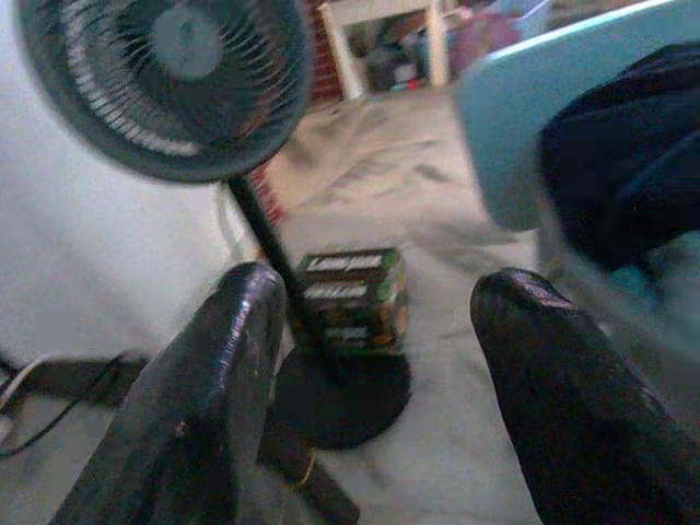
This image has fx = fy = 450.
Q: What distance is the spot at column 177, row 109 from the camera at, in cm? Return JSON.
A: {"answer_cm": 44.6}
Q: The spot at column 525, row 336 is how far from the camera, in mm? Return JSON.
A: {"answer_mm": 78}
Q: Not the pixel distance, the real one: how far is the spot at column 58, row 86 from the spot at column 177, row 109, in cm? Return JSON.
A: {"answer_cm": 10.1}
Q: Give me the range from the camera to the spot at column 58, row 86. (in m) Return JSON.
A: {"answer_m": 0.384}
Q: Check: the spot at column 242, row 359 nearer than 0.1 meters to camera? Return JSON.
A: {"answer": true}
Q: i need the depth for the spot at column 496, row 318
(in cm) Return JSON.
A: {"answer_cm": 9.2}
